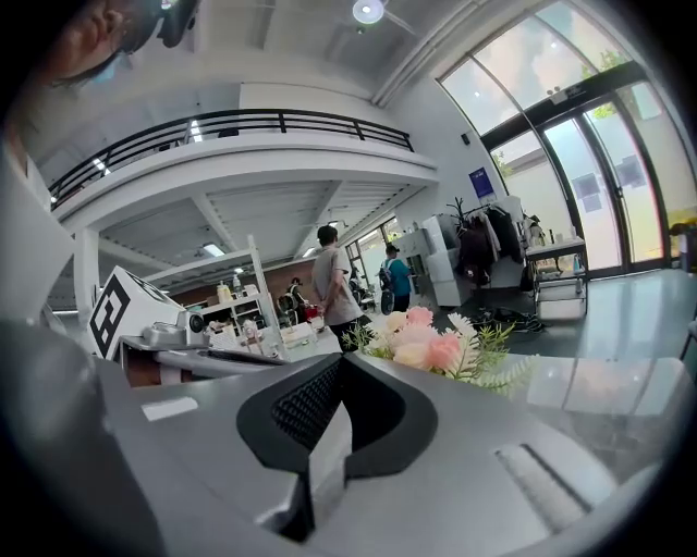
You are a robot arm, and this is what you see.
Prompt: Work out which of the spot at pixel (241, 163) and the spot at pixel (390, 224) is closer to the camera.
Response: The spot at pixel (241, 163).

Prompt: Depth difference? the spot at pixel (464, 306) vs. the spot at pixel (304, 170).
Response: Roughly 2.3ft.

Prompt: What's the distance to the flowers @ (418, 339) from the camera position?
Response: Roughly 0.5ft.

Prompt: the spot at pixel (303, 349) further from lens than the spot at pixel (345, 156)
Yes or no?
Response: Yes.

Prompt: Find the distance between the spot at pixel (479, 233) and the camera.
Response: Roughly 6.1ft.

